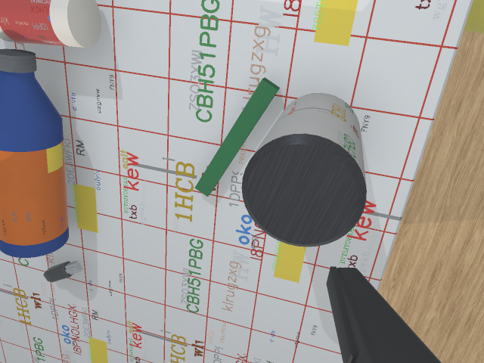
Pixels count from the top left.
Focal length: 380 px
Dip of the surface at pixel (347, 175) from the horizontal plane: 1°
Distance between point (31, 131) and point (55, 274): 19cm
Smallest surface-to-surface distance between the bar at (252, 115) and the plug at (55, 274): 19cm
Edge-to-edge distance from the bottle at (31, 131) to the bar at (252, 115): 13cm
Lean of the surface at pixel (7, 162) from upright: 72°
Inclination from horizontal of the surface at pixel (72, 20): 90°
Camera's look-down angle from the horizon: 62°
